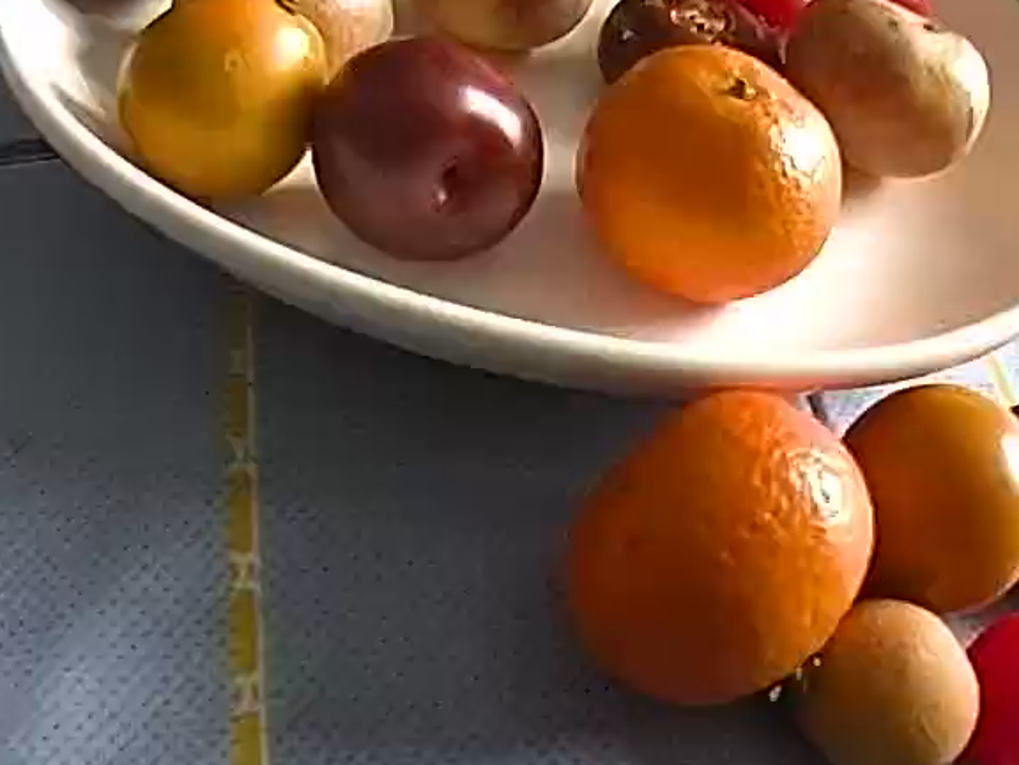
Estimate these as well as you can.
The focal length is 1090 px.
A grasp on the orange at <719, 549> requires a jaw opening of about 4.5 centimeters.
